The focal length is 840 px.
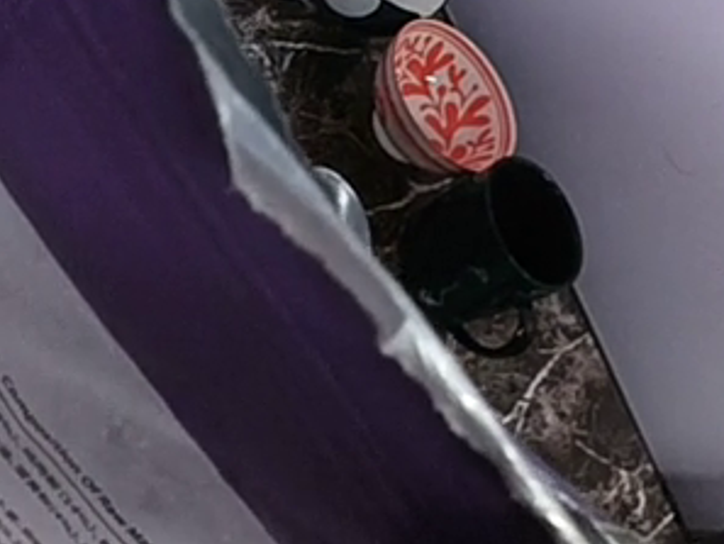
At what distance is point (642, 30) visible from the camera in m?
0.63

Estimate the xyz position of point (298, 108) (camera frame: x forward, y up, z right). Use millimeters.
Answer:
(525, 103, -41)

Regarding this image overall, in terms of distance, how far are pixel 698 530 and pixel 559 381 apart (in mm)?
246

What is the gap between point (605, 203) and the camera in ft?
2.27

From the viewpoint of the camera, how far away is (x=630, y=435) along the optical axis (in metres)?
0.64

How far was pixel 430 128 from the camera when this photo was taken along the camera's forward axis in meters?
0.59

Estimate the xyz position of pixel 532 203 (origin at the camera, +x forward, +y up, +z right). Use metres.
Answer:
(0.531, 0.044, 0.110)

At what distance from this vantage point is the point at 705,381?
0.66 m

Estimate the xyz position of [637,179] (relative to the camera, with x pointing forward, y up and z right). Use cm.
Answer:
(66.7, 7.5, 22.9)

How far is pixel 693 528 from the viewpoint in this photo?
0.70m

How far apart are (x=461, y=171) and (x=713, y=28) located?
0.821ft

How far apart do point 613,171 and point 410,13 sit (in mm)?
249

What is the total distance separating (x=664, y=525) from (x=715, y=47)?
15.19 inches

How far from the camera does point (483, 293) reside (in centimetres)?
50.1

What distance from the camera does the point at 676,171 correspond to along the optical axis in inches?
25.24

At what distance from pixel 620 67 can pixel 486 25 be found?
0.452 ft

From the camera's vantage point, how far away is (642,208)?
669mm
